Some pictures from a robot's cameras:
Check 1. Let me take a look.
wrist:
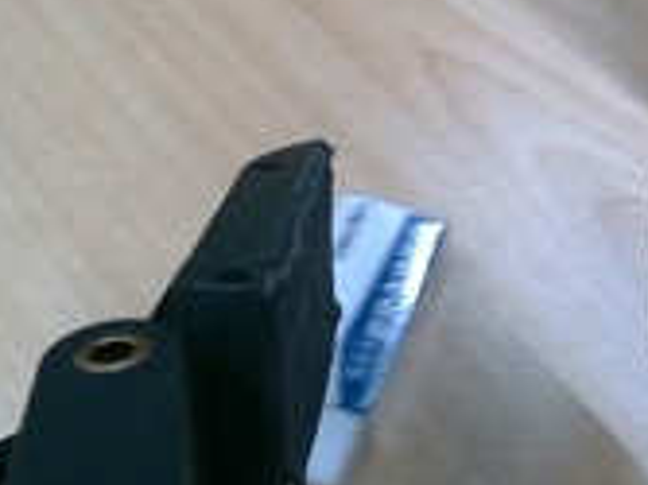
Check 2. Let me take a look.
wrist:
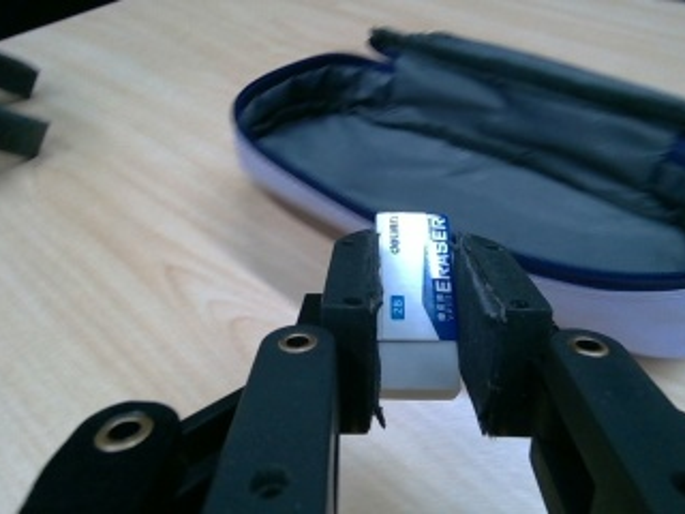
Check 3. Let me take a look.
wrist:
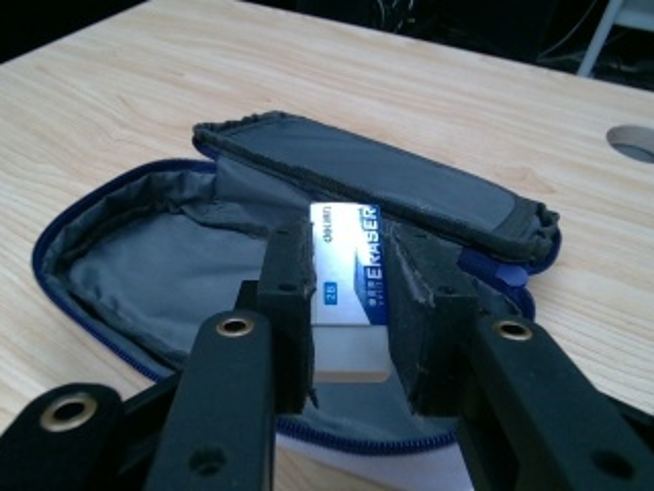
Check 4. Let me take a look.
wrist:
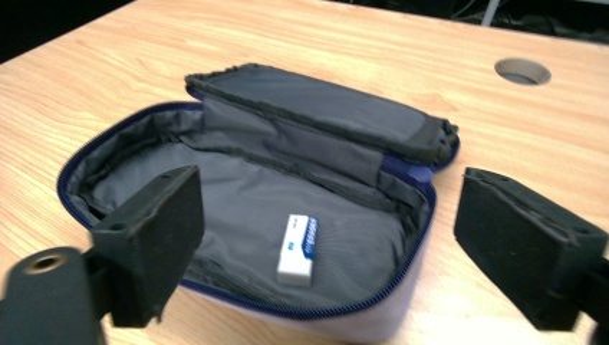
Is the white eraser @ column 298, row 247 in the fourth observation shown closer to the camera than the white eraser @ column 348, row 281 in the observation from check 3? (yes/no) No
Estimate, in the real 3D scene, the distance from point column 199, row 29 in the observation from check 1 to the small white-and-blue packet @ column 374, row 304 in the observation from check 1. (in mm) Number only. 78
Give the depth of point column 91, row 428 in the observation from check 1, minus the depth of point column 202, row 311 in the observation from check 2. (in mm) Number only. -136
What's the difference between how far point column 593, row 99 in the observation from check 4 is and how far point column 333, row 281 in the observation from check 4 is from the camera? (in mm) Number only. 92
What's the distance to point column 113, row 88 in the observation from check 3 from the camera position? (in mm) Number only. 393
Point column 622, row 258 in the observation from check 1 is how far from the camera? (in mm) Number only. 133
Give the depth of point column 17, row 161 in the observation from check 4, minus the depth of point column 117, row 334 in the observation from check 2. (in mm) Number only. 75
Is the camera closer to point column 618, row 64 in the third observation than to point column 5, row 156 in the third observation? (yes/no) No
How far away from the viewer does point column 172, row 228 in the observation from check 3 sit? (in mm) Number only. 259
